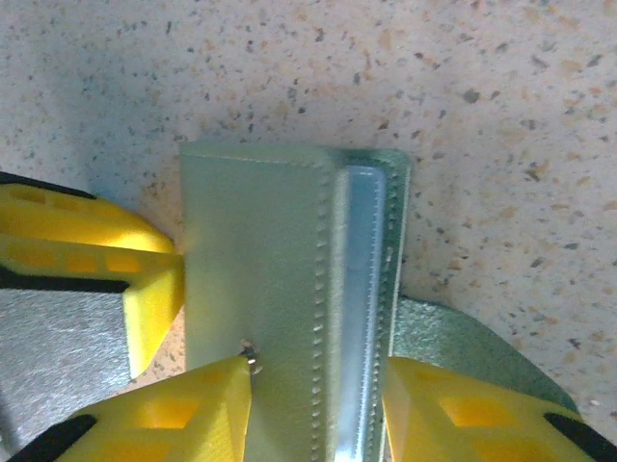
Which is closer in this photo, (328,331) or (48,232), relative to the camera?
(328,331)

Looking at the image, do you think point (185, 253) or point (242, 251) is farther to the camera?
point (185, 253)

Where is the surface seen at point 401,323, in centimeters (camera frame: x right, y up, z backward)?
(2.7, -2.6, -11.0)

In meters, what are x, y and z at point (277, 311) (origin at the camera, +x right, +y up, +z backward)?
(-0.009, -0.020, -0.100)

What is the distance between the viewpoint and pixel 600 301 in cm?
9.0

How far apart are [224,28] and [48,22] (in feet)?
0.305

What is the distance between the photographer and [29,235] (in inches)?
4.77

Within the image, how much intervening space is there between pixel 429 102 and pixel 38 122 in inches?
6.92

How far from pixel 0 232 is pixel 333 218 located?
0.106 metres

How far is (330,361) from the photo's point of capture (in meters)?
0.095

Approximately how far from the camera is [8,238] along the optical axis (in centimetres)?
10.0

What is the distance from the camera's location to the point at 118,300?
102mm

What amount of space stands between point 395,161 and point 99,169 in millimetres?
128

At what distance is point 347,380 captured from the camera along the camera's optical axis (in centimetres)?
10.3

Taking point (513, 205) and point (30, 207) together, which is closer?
point (513, 205)

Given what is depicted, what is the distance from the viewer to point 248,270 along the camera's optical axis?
0.342 feet

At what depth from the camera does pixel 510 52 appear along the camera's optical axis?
0.089m

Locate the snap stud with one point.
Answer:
[250,354]
